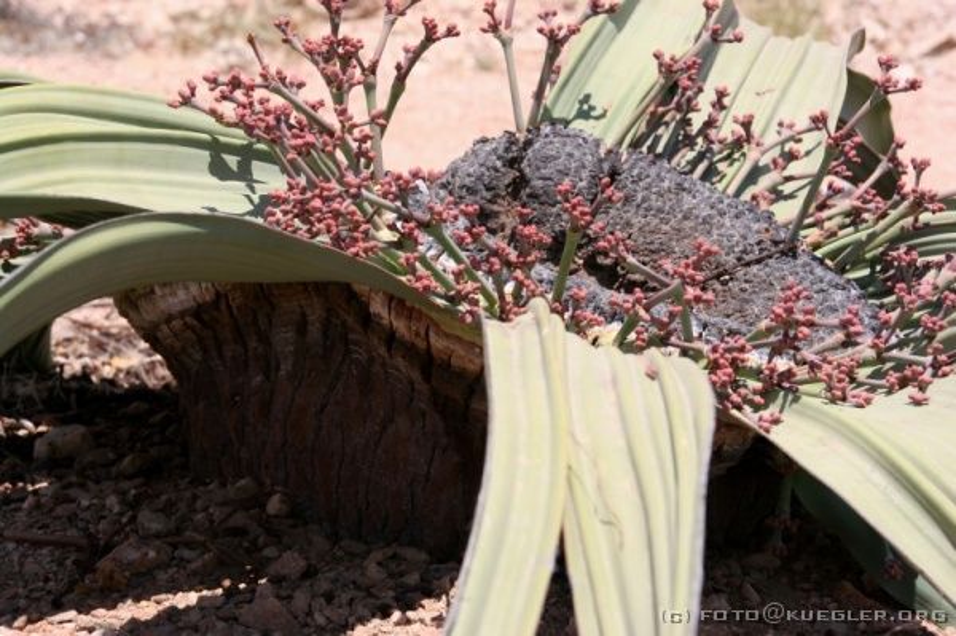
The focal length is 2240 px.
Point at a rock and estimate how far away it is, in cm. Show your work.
Pixel: (137, 555)
Edges: (97, 563), (171, 552)
Size in the image = √((171 - 97)² + (563 - 552)²) = 75 px
Physical size ≈ 5.1 cm
Depth = focal length × physical size / size in the image = 2240 × 5.1 / 75 = 152.3 cm
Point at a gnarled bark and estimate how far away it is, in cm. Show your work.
Pixel: (336, 404)
Edges: (117, 303), (719, 471)
Size in the image = √((719 - 117)² + (471 - 303)²) = 625 px
Physical size ≈ 43.8 cm
Depth = focal length × physical size / size in the image = 2240 × 43.8 / 625 = 157.0 cm
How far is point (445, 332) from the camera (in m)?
1.465
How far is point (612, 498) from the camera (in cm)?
122.7
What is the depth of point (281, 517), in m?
1.604
